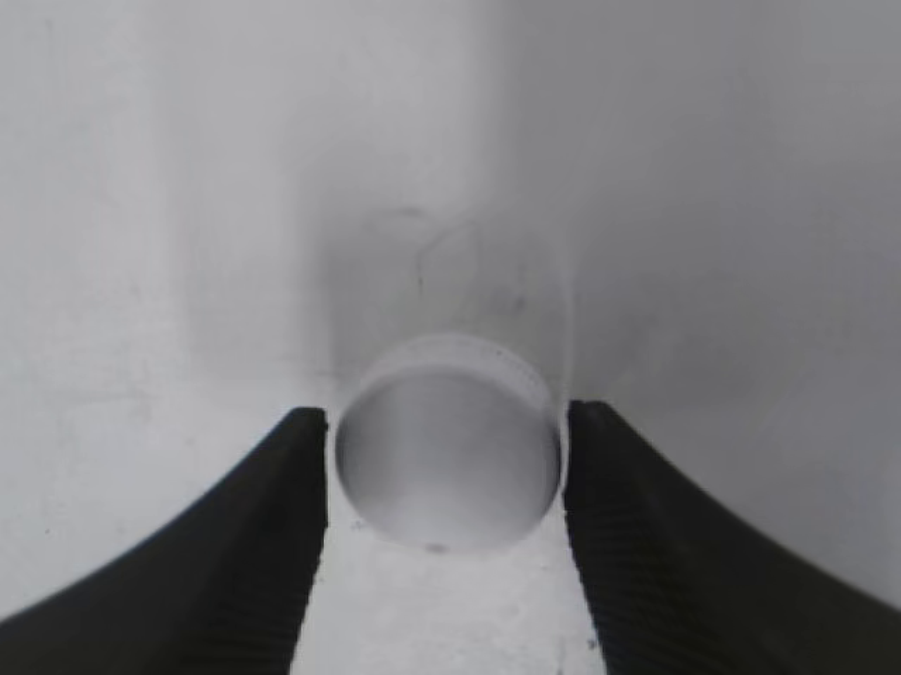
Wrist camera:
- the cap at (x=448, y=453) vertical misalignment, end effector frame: 0.6 centimetres up
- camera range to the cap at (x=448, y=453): 11.3 centimetres
